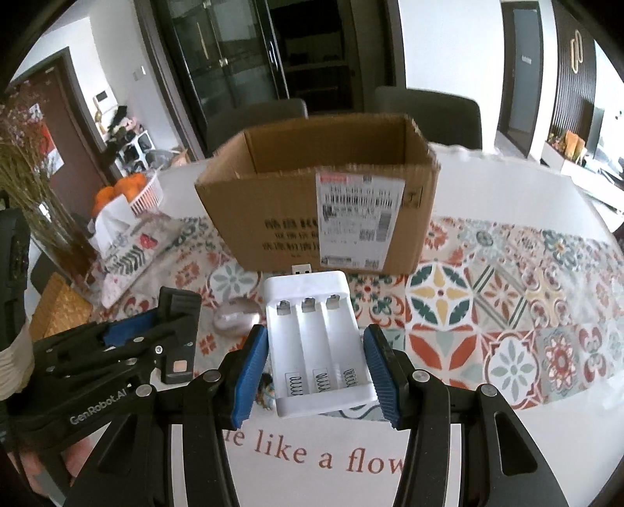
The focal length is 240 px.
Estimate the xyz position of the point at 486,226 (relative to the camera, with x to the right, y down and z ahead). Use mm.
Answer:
(279, -69, 315)

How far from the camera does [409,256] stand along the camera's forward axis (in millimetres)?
256

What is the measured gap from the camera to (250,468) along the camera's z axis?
17.5 cm

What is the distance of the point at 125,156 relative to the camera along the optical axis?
1.324m

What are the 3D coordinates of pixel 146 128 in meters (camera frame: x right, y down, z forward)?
(-1.360, -1.135, 1.333)

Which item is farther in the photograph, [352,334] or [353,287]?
[353,287]

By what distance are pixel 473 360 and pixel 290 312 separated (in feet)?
0.710

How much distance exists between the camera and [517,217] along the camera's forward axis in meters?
0.316

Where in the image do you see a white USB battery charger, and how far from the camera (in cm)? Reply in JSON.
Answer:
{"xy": [318, 343], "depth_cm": 11.3}

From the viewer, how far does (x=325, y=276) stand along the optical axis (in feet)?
0.422

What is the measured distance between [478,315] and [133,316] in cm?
34.6

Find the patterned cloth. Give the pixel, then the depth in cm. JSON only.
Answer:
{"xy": [507, 296], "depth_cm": 23.9}

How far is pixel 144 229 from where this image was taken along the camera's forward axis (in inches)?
14.31

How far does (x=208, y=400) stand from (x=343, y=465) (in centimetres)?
19.1

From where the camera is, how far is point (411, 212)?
20.6cm

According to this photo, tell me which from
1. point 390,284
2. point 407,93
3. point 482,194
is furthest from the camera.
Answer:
point 407,93

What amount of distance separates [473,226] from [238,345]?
38.2cm

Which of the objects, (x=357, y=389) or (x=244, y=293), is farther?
(x=244, y=293)

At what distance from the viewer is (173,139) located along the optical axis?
143.0cm

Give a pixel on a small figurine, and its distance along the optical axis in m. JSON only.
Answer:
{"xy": [267, 392], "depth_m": 0.206}
